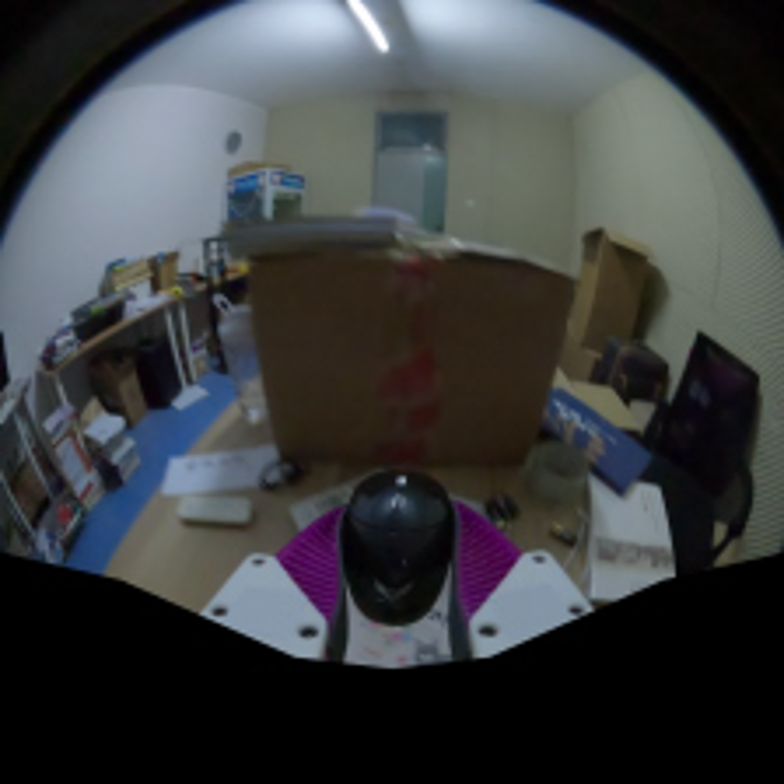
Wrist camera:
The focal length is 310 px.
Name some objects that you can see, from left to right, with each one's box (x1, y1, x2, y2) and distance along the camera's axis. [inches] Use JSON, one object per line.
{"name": "white paper sheet", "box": [161, 444, 280, 497], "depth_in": 17.2}
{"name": "clear plastic container", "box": [214, 294, 266, 424], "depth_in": 18.3}
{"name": "large brown cardboard box", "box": [231, 220, 574, 466], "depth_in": 14.5}
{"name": "clear plastic container", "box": [528, 441, 588, 504], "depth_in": 17.5}
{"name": "large brown cardboard box", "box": [570, 228, 651, 354], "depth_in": 60.7}

